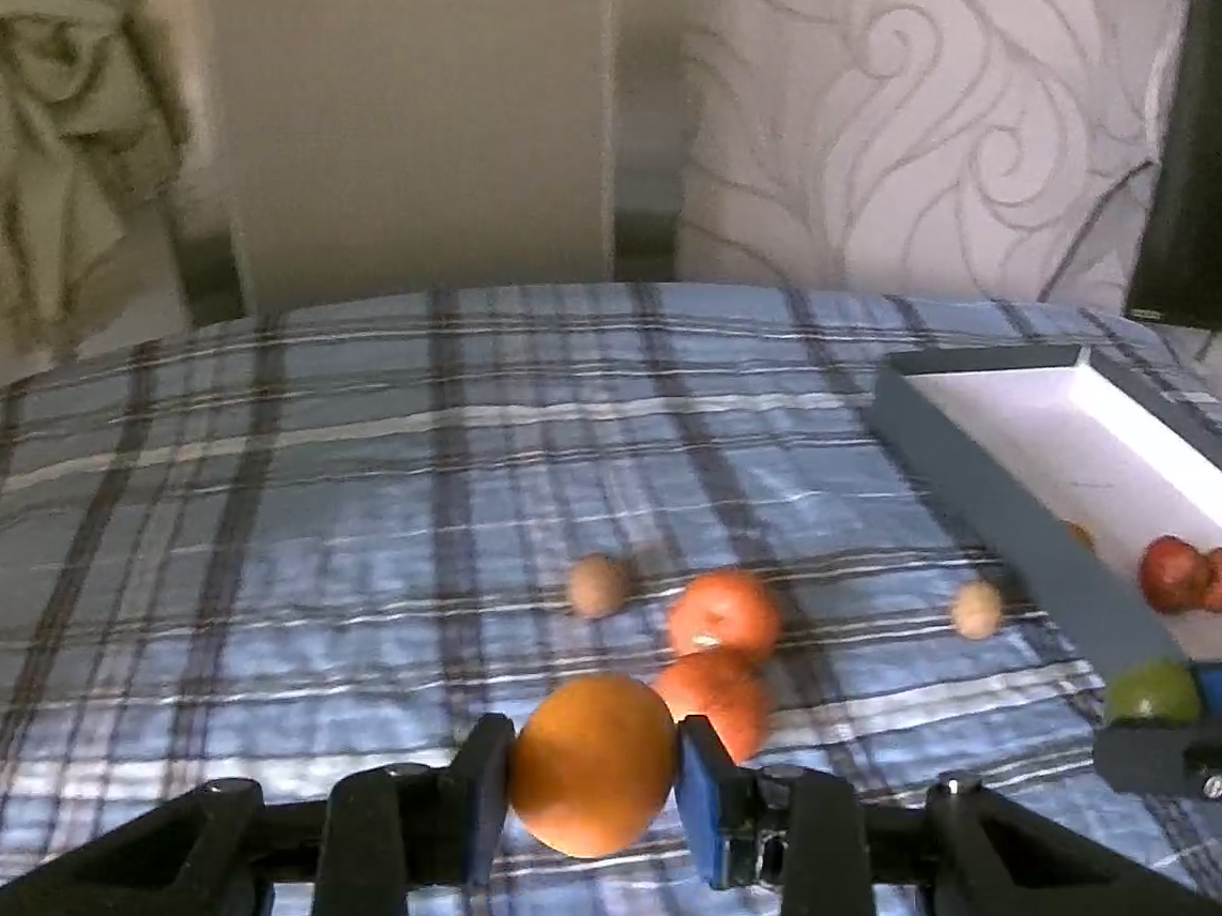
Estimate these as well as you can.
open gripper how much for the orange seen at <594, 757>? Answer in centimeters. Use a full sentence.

The orange seen at <594, 757> is approximately 2.8 centimeters in width.

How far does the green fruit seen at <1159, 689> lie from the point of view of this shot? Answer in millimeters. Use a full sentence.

The camera is separated from the green fruit seen at <1159, 689> by 159 millimeters.

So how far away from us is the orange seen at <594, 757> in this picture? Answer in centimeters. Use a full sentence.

Seen from the camera, the orange seen at <594, 757> lies at a depth of 13.5 centimeters.

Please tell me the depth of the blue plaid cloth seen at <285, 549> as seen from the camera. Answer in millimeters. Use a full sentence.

The camera sees the blue plaid cloth seen at <285, 549> at a depth of 343 millimeters.

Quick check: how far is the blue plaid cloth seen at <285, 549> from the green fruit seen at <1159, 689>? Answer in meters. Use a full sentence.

Going straight from the blue plaid cloth seen at <285, 549> to the green fruit seen at <1159, 689> covers 0.336 meters.

